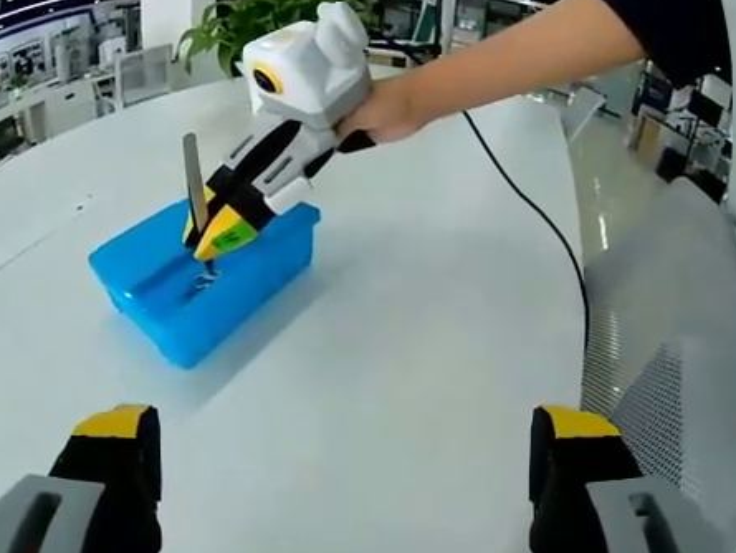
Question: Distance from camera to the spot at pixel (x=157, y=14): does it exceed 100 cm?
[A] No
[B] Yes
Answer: [B]

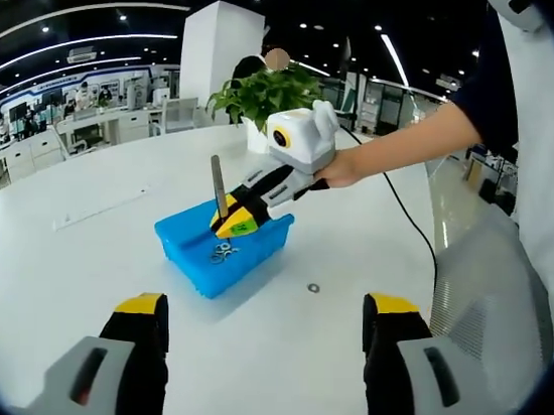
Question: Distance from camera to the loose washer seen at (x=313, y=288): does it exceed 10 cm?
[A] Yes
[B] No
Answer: [A]

